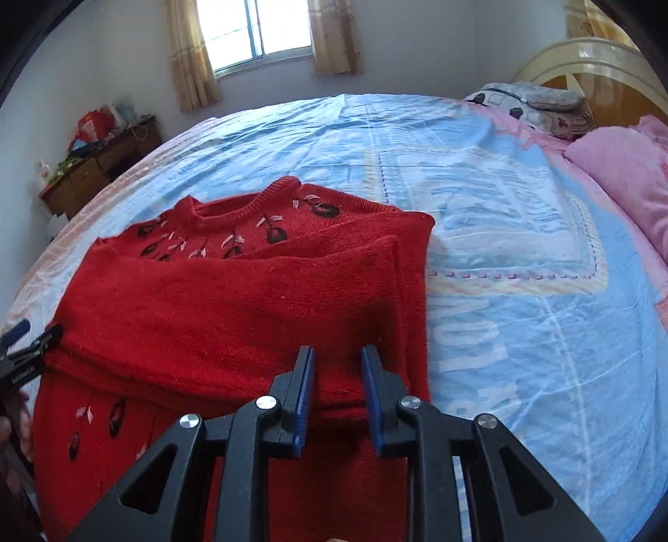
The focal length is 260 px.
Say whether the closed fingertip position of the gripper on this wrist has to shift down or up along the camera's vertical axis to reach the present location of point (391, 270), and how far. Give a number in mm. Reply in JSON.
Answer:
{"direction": "up", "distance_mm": 45}

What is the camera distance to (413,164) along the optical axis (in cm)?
29.1

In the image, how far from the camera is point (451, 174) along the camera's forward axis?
10.57 inches

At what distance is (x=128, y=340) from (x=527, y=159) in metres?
0.575

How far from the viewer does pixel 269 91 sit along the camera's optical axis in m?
1.516

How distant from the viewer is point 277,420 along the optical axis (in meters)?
0.071

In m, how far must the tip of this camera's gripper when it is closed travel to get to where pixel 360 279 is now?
0.042

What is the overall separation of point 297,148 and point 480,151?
0.991ft

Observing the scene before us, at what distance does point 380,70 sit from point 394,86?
0.162 m

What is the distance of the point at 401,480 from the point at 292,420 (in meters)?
0.056

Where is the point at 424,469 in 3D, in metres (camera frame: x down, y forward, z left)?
(0.044, 0.047, -0.021)

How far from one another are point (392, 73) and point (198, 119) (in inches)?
64.08

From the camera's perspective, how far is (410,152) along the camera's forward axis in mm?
322

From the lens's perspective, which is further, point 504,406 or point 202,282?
point 202,282

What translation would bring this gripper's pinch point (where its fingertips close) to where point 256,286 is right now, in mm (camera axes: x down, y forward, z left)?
(-37, 20, 49)

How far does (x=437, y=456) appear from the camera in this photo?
0.051m

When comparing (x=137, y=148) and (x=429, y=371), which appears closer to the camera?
(x=429, y=371)

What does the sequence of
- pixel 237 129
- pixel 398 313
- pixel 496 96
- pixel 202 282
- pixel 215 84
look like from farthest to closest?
pixel 215 84 > pixel 496 96 > pixel 237 129 > pixel 202 282 > pixel 398 313

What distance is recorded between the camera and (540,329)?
12.6cm

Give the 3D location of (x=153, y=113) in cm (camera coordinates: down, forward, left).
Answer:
(-160.6, 148.8, 168.3)

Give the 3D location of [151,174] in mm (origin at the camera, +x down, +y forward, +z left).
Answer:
(-284, 477, 468)

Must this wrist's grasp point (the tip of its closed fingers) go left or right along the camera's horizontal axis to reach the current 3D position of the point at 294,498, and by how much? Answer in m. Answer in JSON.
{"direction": "left", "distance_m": 0.019}

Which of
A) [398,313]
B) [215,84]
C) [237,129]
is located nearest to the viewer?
[398,313]

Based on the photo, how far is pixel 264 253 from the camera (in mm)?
182

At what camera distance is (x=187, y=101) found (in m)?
1.414

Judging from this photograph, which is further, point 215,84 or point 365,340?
point 215,84

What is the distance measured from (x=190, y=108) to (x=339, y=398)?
2362 millimetres
